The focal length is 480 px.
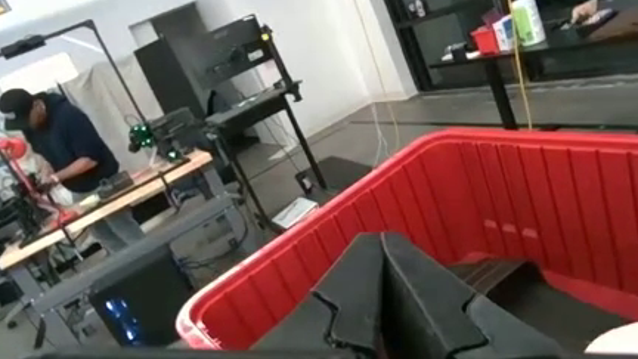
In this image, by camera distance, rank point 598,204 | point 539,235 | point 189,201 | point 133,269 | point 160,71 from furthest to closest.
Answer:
point 160,71 > point 189,201 > point 133,269 > point 539,235 > point 598,204

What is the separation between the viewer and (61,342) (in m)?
2.863

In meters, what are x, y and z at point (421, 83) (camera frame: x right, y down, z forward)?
(1.131, -1.058, 5.210)

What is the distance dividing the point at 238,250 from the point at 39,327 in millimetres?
1811

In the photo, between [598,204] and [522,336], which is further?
[598,204]

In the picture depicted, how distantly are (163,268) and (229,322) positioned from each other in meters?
2.394

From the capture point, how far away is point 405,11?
4.881m

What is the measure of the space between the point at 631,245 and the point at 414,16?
4651mm

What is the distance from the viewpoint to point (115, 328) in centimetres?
271.4

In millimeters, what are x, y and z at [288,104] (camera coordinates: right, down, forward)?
(-203, -510, 3236)

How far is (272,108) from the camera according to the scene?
319.1 centimetres

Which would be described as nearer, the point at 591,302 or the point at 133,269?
the point at 591,302

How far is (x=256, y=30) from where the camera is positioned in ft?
9.973

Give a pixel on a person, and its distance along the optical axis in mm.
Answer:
[58,136], 3068 mm

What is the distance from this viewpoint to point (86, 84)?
3.475 meters

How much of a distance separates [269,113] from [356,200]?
2.678m

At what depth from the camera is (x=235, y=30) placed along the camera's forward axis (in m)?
3.068

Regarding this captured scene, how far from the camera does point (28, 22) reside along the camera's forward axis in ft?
13.775
